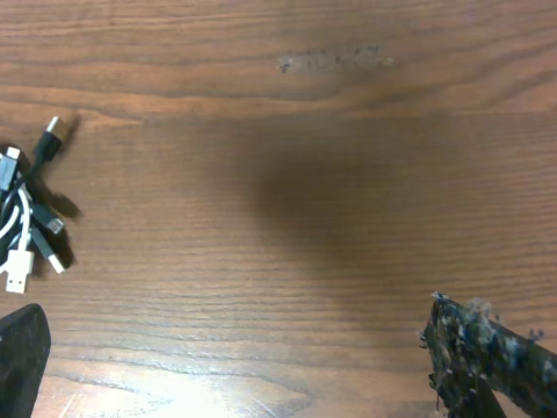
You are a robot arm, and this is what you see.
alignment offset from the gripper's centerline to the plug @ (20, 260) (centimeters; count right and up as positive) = [-13.1, -5.5]
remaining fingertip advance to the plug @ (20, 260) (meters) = 0.125
